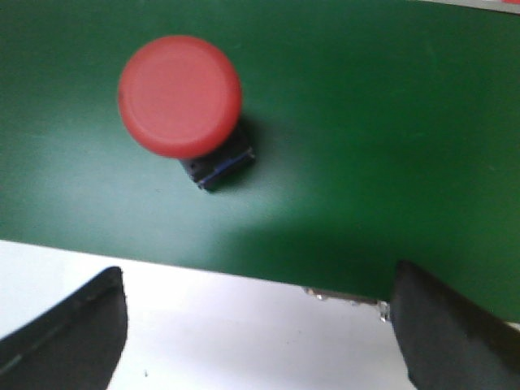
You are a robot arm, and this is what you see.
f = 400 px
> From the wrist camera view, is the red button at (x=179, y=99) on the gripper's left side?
Yep
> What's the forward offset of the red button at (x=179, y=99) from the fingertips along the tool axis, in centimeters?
Approx. 2.0 cm
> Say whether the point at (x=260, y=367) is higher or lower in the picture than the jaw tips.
Lower
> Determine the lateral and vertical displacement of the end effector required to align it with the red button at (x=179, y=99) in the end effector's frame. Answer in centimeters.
Left: 2.6 cm, up: 5.3 cm
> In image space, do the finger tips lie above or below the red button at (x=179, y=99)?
Below
